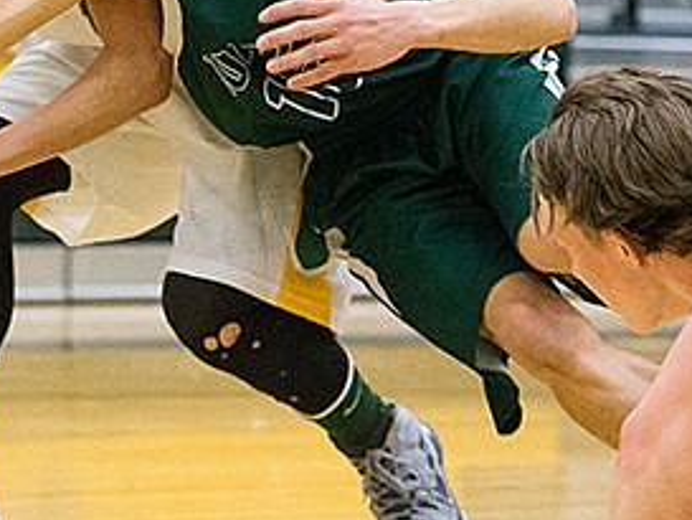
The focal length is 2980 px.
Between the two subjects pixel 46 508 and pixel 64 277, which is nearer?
pixel 46 508

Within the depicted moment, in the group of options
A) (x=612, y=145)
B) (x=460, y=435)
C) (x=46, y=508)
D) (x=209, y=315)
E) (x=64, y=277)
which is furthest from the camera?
(x=64, y=277)

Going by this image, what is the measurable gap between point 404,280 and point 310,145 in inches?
9.3

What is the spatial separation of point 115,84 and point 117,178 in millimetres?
408

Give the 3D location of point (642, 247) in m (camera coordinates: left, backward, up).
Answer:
(-0.28, -2.83, 0.01)

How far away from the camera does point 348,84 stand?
3882mm

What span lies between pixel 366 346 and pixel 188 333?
3.67 metres

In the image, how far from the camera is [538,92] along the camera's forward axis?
3949 mm

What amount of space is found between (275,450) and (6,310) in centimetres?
159

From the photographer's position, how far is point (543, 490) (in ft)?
16.8

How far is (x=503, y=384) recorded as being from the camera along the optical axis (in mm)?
4065

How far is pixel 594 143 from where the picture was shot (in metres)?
2.81

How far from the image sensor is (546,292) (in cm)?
383

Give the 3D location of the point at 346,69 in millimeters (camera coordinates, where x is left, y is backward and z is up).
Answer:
(0, -3392, 217)

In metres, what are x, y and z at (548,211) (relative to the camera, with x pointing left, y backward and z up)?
(-0.20, -2.88, 0.05)

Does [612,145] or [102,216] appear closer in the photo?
[612,145]

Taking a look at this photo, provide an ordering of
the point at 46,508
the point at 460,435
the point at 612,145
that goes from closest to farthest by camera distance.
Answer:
1. the point at 612,145
2. the point at 46,508
3. the point at 460,435

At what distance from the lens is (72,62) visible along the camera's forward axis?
13.6 ft

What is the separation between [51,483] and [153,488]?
0.58 ft

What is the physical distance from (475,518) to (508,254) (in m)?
1.02

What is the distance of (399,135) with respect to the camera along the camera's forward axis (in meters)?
3.98

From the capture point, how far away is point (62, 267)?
27.7ft

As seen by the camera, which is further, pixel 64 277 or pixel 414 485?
pixel 64 277
